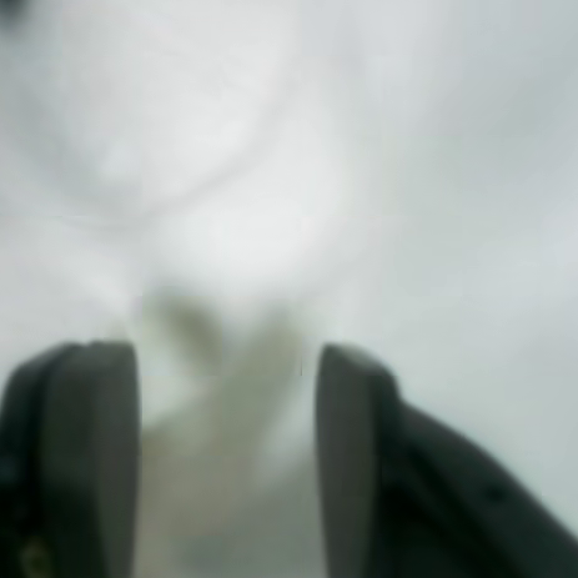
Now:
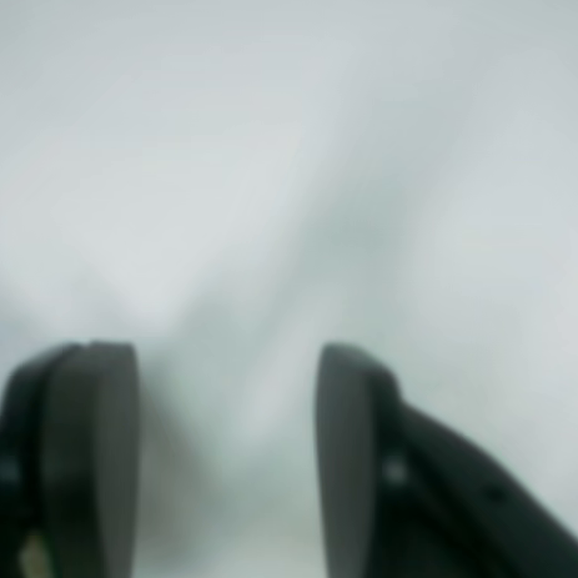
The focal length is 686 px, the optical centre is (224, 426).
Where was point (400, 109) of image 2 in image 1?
out of view
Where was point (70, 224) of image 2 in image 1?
[338, 296]
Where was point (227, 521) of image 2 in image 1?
out of view
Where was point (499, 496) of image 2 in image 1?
on the gripper
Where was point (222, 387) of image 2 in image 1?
out of view
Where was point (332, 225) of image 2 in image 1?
out of view
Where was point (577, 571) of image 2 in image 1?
on the gripper
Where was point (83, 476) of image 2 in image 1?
on the gripper
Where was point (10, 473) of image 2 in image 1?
on the gripper
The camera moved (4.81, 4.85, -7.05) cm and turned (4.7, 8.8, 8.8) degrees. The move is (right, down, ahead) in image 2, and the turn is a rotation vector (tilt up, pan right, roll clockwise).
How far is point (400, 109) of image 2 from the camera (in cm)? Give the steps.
Same point in image 1: out of view, so can't triangulate
Depth ≈ 23.4 cm
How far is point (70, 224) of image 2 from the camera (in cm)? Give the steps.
Same point in image 1: (338, 296)
Lens distortion: small
With the camera's turn undone = (338, 296) rotated by (-4.7, -8.8, -8.8) degrees = (215, 347)
Shift in x = 215 − 70 = 145 px
Pixels from centre = 215 − 224 = -9 px
Depth = (focal length × move right − pixels from centre × move ahead) ÷ shift = (686 × 4.81 − (-9) × (-7.05)) ÷ 145 = (3299.66 − 63.45) ÷ 145 = 3236.21 ÷ 145 = 22.3 cm
